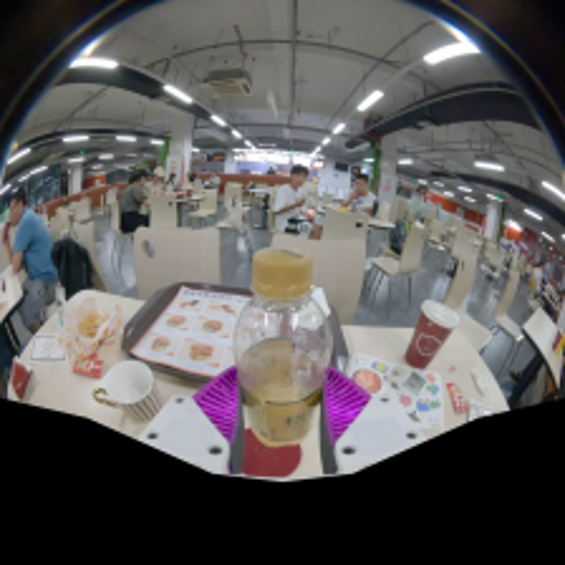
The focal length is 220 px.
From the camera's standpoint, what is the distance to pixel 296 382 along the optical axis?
0.312ft

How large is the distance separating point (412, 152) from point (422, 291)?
565.9 cm

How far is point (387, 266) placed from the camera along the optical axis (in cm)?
180.5

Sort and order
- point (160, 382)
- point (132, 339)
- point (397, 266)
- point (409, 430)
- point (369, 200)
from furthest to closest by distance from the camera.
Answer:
point (369, 200), point (397, 266), point (132, 339), point (160, 382), point (409, 430)

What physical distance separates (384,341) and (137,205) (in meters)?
2.712

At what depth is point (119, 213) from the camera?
1900 mm

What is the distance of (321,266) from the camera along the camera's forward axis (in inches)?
28.34

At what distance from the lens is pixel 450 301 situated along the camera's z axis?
1086mm

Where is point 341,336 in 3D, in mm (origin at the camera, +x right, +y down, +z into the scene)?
(111, 106, 405)

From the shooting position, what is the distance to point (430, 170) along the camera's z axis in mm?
5663

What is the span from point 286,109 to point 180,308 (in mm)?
6406

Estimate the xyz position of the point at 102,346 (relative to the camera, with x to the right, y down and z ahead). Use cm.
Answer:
(-37.0, 13.3, 31.3)

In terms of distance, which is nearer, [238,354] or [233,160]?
[238,354]

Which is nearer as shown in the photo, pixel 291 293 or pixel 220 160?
pixel 291 293

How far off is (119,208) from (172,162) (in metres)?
4.829

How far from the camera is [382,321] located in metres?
1.961

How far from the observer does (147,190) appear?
79.72 inches

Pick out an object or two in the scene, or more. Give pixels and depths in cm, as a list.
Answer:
- bottle [281, 354]: 9.1 cm
